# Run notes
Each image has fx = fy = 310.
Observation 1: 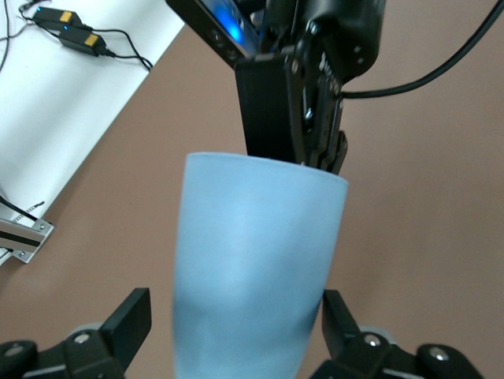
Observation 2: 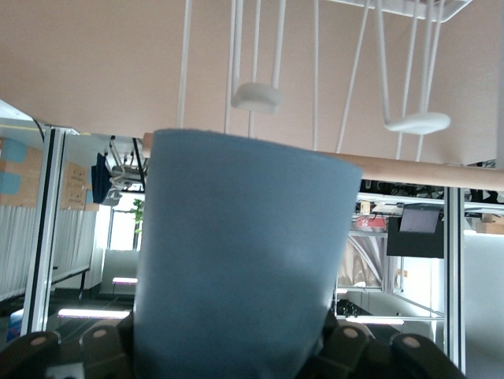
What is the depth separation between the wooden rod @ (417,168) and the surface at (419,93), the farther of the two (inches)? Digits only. 10.7
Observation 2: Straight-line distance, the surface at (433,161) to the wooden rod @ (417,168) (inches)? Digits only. 32.1
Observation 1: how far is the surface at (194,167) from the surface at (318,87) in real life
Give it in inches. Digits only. 3.5
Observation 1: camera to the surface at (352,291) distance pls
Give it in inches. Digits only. 20.8
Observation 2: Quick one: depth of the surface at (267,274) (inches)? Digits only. 3.9
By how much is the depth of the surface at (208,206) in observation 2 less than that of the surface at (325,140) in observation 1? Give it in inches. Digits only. 3.2
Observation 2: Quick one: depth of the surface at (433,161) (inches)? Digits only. 34.5
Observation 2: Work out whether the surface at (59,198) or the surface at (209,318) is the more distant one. surface at (59,198)
